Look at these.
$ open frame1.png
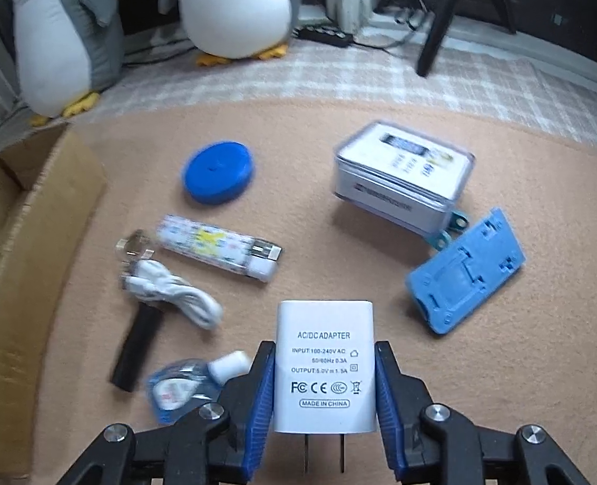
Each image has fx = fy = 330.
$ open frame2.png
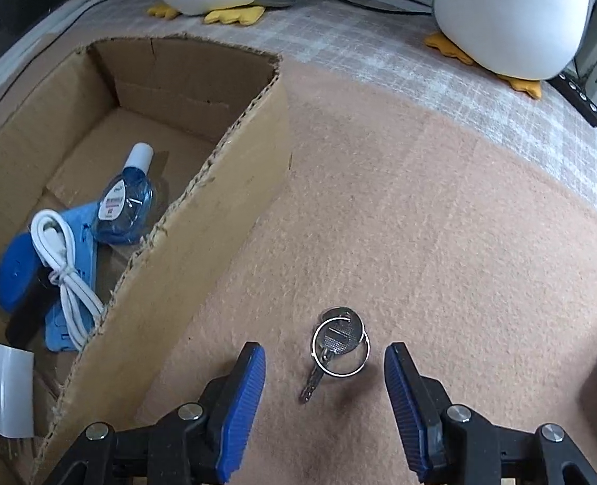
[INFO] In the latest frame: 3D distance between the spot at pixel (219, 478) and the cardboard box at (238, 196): 0.091 m
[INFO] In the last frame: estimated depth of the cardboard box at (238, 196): 0.116 m
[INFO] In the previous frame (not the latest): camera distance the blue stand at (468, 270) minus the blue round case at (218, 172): -0.055 m
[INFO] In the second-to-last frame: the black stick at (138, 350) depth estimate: 0.157 m
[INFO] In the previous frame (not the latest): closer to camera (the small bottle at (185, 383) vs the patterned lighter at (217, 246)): the small bottle
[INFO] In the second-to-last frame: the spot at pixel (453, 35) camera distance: 0.308 m
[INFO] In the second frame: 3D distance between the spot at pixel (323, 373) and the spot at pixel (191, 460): 0.073 m
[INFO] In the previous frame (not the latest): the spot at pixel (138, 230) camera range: 0.210 m
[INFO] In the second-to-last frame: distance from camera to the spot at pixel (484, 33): 0.296 m
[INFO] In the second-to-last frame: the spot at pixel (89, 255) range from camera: 0.208 m
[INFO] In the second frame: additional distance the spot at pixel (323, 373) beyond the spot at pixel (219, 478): 0.065 m
